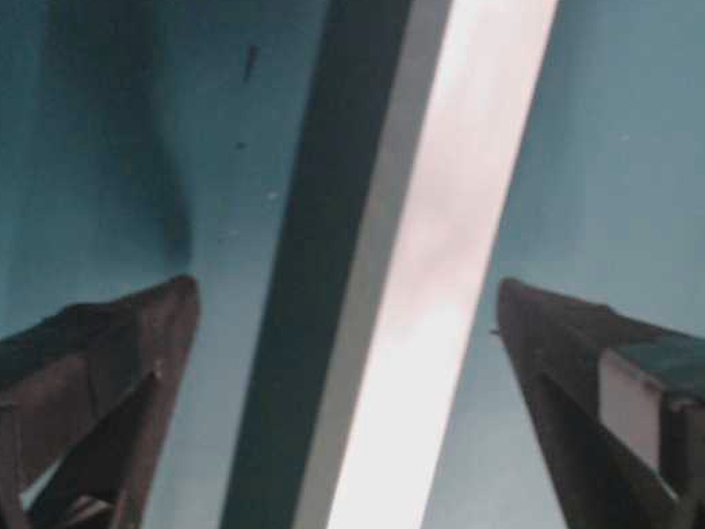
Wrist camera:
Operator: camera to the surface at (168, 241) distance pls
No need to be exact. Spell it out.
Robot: seventeen centimetres
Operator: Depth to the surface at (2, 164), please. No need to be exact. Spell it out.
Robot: seventeen centimetres
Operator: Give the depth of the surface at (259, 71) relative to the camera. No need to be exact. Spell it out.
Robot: seventeen centimetres
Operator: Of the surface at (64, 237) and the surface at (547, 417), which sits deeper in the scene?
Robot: the surface at (64, 237)
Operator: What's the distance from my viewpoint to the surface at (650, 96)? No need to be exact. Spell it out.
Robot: eighteen centimetres
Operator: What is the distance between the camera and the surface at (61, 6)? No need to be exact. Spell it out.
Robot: sixteen centimetres
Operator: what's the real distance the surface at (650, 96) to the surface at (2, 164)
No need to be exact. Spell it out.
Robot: thirteen centimetres
